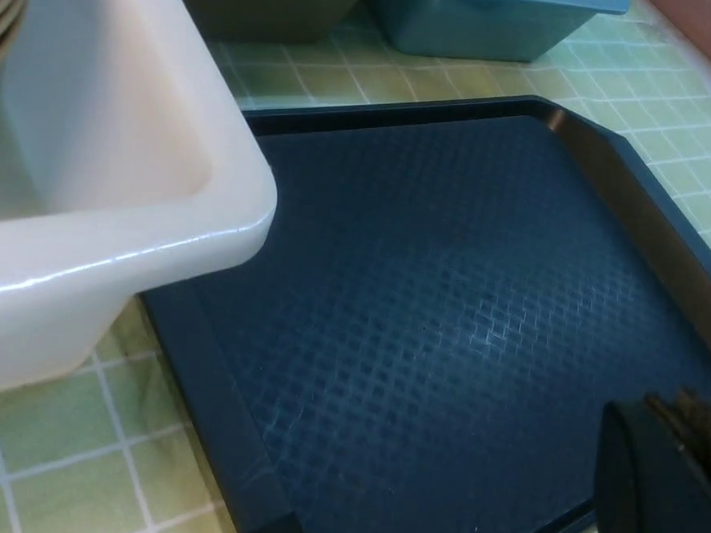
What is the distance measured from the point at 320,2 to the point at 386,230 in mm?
159

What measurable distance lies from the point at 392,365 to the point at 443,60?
12.25 inches

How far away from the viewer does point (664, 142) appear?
688 millimetres

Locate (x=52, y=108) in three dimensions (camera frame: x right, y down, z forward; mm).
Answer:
(-138, -72, 341)

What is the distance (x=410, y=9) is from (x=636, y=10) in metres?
0.43

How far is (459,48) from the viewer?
596 millimetres

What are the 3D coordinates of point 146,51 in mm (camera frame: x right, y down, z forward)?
(-75, -77, 265)

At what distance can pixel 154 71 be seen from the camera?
26.3 cm

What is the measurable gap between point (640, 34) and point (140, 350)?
2.263 feet

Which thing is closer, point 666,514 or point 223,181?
point 666,514

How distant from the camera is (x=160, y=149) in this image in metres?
0.27

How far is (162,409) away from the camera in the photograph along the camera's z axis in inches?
13.17

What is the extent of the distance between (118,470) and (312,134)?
252mm

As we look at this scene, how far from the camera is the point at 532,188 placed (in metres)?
0.55

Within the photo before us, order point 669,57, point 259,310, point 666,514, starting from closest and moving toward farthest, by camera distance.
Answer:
1. point 666,514
2. point 259,310
3. point 669,57

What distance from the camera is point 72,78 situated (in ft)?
1.04

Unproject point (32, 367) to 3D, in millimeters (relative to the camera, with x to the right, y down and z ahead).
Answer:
(-132, 42, 305)

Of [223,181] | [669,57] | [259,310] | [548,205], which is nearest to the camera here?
[223,181]

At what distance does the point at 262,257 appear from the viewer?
0.41 m

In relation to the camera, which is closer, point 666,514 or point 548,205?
point 666,514

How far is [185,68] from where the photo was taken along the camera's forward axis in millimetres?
260

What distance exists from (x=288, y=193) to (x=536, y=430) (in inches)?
8.04

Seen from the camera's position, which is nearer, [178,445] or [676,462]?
[676,462]
